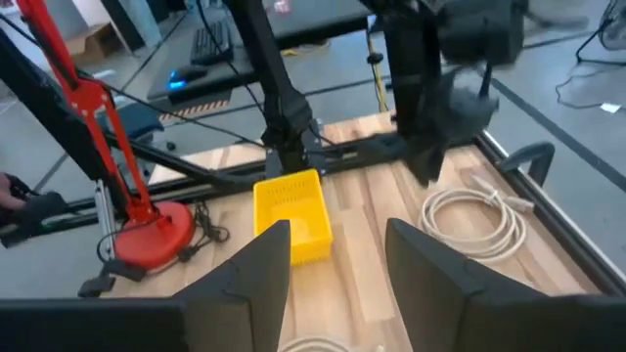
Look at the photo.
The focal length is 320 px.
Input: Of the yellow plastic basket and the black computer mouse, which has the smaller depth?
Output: yellow plastic basket
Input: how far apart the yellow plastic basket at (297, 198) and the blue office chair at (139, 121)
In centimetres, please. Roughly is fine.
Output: 178
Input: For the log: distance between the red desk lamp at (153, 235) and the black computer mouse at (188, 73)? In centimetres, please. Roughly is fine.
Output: 65
